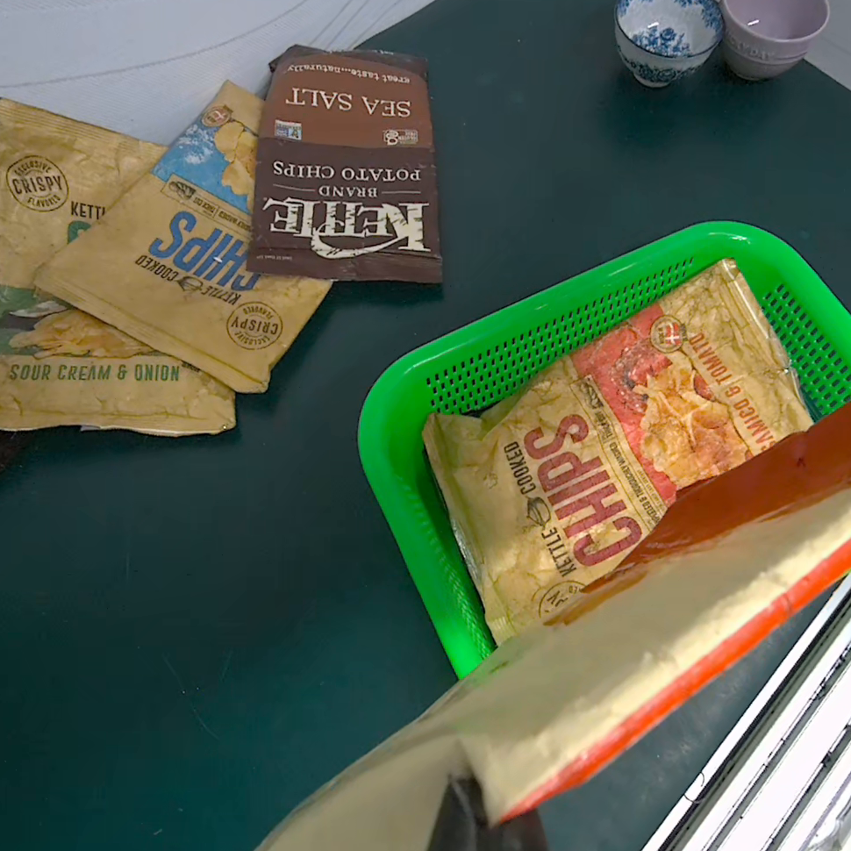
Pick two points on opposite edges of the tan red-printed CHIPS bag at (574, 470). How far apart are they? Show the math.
Physical size ~ 28.7 cm
Endpoints: (455, 534), (788, 357)
Size in the image = sqrt((788 - 455)**2 + (534 - 357)**2) = 377 px
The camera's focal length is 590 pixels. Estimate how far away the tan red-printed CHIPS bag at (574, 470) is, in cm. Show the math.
Distance from the camera = focal length * physical size / size in the image = 590 * 28.7 / 377 = 44.9 cm
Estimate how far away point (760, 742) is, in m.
0.43
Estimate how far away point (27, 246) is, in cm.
49.6
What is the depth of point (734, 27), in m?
0.61
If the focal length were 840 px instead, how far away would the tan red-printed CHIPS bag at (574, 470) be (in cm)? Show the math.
Distance from the camera = focal length * physical size / size in the image = 840 * 28.7 / 377 = 63.9 cm
